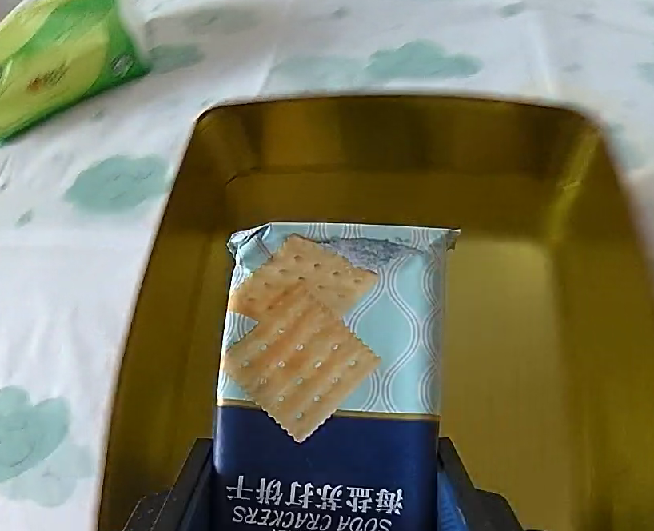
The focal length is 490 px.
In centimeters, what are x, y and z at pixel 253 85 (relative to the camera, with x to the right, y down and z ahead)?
(-4.5, -11.2, 29.0)

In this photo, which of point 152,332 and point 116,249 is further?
point 116,249

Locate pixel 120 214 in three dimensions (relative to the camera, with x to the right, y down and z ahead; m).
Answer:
(-0.110, -0.029, 0.246)

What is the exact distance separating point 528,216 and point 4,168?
1.082ft

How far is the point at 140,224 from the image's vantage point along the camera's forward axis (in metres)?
0.24

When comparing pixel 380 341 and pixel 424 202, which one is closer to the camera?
pixel 380 341

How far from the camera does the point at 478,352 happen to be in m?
0.19

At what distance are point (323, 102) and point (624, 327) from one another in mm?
151

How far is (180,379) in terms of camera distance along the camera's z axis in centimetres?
18.6

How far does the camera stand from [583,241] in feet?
0.67

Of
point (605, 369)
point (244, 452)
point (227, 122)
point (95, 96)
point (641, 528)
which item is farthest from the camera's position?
point (95, 96)

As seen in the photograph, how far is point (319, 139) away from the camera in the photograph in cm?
21.9

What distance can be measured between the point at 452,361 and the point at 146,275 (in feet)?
0.39

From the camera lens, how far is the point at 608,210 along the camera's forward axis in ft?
0.59

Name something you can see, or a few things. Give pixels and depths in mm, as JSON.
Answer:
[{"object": "blue soda cracker pack", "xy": [328, 422], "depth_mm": 104}, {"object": "green tissue pack", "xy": [56, 54], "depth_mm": 278}, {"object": "open gold toffee tin", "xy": [608, 358], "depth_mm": 174}]

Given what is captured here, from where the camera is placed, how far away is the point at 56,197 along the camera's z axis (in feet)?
0.86

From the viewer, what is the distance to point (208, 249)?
0.701 feet

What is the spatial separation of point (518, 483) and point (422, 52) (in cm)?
25.5
